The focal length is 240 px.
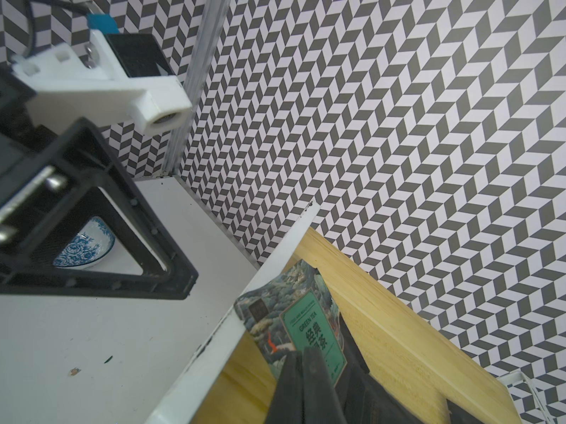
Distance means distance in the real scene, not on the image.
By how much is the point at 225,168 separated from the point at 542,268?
64.5 centimetres

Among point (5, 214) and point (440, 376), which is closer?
point (5, 214)

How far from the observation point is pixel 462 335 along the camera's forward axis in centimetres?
44.6

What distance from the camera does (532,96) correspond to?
33.0 cm

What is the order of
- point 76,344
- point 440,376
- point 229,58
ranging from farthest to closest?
point 229,58 → point 76,344 → point 440,376

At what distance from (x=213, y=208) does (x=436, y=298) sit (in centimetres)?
56.7

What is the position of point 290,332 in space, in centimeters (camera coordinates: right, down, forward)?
(0.4, 6.3, 13.0)

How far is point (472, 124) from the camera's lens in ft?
1.21

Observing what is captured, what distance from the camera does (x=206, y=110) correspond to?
24.01 inches

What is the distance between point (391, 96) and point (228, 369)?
44.9cm

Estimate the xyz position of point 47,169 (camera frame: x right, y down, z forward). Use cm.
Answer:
(-8.3, -1.4, 8.6)

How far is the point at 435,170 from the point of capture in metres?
0.41

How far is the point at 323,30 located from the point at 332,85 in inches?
3.46

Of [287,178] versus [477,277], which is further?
[287,178]

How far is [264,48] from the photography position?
1.647ft

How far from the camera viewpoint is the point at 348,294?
8.33 inches

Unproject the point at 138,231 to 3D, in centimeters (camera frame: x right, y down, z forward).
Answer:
(-6.9, 0.9, 11.4)

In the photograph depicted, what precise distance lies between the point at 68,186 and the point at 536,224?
1.786ft

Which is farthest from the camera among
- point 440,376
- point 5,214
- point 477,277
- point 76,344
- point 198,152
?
point 198,152

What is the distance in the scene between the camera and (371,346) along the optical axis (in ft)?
0.60

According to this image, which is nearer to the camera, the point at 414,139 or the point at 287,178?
the point at 414,139

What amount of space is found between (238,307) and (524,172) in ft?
1.51

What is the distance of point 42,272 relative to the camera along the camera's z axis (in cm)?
8.8
